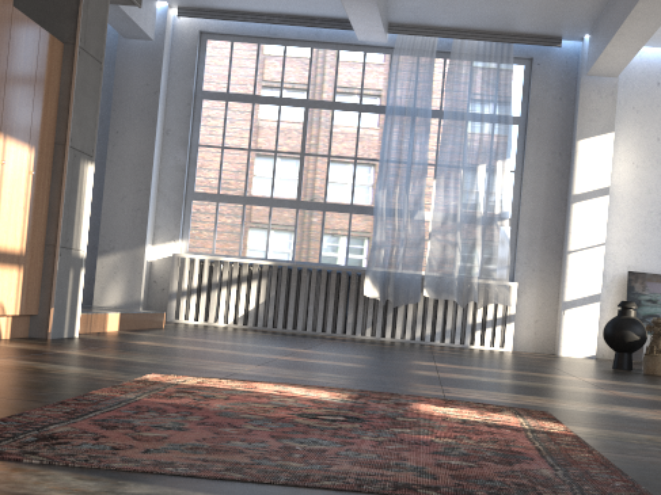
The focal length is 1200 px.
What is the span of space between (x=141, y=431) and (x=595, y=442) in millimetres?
1712

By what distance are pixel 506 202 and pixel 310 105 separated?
2814 mm

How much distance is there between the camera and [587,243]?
14.7 meters

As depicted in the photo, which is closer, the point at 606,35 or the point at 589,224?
the point at 606,35

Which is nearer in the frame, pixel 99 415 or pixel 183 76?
pixel 99 415

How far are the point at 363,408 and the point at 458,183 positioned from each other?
34.4 ft

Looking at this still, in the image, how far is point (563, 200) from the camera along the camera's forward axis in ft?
49.7

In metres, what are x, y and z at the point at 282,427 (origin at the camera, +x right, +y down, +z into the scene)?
(-0.15, 0.57, 3.82)

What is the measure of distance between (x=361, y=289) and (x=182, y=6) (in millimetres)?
4224

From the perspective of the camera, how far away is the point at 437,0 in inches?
543

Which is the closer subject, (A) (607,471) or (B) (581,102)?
(A) (607,471)

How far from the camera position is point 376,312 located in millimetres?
14928

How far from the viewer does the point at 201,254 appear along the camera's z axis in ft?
50.6

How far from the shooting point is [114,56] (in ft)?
51.4

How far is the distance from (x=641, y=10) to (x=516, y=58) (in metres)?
3.86

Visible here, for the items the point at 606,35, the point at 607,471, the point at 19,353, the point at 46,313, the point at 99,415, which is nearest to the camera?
the point at 607,471

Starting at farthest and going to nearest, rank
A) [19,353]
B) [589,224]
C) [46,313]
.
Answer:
1. [589,224]
2. [46,313]
3. [19,353]

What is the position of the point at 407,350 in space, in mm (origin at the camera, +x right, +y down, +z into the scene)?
(781, 1037, 12039)

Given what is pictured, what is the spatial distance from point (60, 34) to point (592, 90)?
26.8ft

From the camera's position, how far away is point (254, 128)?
609 inches

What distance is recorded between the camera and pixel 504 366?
10093mm

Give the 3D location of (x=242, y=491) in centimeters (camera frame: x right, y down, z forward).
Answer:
(-19, 52, 258)

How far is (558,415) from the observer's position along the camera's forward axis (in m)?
5.35
